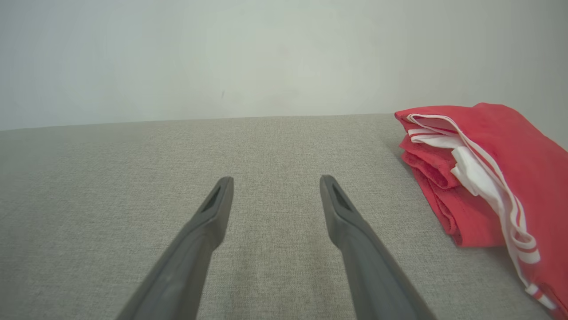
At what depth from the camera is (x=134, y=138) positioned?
0.333 meters

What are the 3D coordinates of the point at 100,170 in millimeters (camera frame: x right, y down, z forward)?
(-225, -8, 263)

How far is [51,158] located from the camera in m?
0.287

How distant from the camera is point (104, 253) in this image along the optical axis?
6.81 inches

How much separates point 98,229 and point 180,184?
0.081 m

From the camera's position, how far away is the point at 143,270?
163 mm

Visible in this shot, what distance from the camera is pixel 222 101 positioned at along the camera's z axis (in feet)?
1.851

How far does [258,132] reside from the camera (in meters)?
0.346

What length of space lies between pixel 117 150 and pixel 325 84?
1.497 feet

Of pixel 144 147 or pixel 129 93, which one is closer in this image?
pixel 144 147

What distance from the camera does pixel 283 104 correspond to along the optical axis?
570 millimetres

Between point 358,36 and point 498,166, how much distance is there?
0.430 m

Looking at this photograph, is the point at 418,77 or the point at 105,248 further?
the point at 418,77

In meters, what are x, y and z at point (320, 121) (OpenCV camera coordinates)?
(0.065, -0.099, 0.394)

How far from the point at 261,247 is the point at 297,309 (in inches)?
2.09

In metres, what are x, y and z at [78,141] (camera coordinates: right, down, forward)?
(-0.321, -0.055, 0.330)

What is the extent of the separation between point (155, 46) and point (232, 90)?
0.626 ft

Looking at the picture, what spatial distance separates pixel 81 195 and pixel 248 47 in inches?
17.21

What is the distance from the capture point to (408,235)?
187mm

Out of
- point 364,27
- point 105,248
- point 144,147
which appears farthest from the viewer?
point 364,27

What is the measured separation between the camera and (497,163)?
0.624ft

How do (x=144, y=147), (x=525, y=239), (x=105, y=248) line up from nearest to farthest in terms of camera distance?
(x=525, y=239), (x=105, y=248), (x=144, y=147)

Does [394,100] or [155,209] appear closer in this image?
[155,209]
